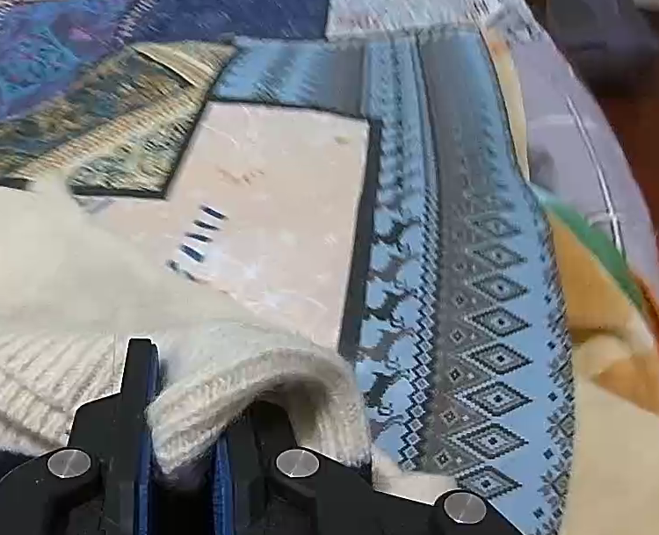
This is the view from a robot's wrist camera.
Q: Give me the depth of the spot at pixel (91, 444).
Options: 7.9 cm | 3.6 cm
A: 7.9 cm
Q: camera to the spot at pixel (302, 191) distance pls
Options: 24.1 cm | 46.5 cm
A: 24.1 cm
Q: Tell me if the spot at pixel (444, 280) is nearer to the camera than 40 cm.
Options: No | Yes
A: Yes
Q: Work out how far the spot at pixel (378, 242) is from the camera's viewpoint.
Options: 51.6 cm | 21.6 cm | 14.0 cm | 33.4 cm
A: 21.6 cm
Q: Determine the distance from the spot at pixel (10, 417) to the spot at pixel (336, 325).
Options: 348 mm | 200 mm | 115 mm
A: 115 mm
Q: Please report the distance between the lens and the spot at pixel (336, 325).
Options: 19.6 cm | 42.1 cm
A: 19.6 cm
